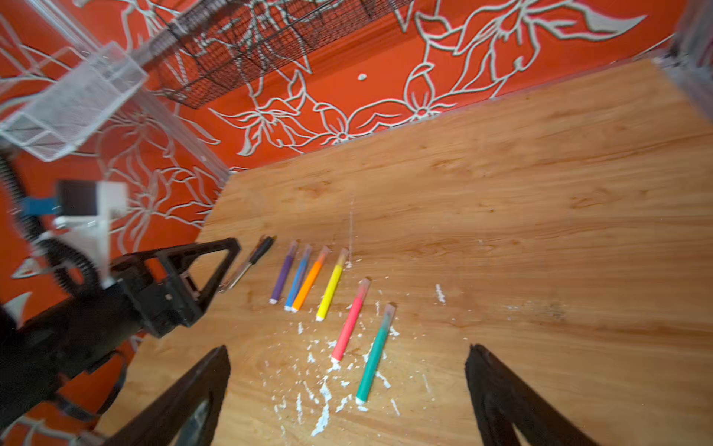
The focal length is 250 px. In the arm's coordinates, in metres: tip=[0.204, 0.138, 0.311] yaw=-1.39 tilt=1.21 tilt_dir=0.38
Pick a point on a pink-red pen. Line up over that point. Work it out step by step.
Pink-red pen: at (338, 354)
Where the gripper would land: (461, 411)
Gap right in the image ~ -0.164 m
Gap up in the image ~ 0.074 m
Image right, in the arm's axes = (cos(yaw), sin(yaw)) = (cos(-1.39), sin(-1.39)) = (0.180, -0.984)
Image up, in the arm's axes = (-sin(yaw), cos(yaw)) = (0.984, 0.180)
Move = gap right * image right + gap up * image up = -0.164 * (0.180, -0.984) + 0.074 * (0.984, 0.180) = (0.043, 0.175) m
Goal = tip + move = (0.204, 0.138) + (0.043, 0.175) = (0.247, 0.313) m
Distance to move = sqrt(0.043**2 + 0.175**2) = 0.180 m
Lined up before moving (within 0.02 m)? 0.180 >= 0.02, so no
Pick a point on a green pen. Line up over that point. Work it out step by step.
Green pen: at (370, 369)
Where the gripper would land: (461, 411)
Gap right in the image ~ -0.113 m
Gap up in the image ~ 0.050 m
Image right, in the arm's axes = (cos(yaw), sin(yaw)) = (cos(-1.39), sin(-1.39)) = (0.180, -0.984)
Image up, in the arm's axes = (-sin(yaw), cos(yaw)) = (0.984, 0.180)
Move = gap right * image right + gap up * image up = -0.113 * (0.180, -0.984) + 0.050 * (0.984, 0.180) = (0.029, 0.120) m
Goal = tip + move = (0.204, 0.138) + (0.029, 0.120) = (0.233, 0.258) m
Distance to move = sqrt(0.029**2 + 0.120**2) = 0.123 m
Lined up before moving (within 0.02 m)? 0.123 >= 0.02, so no
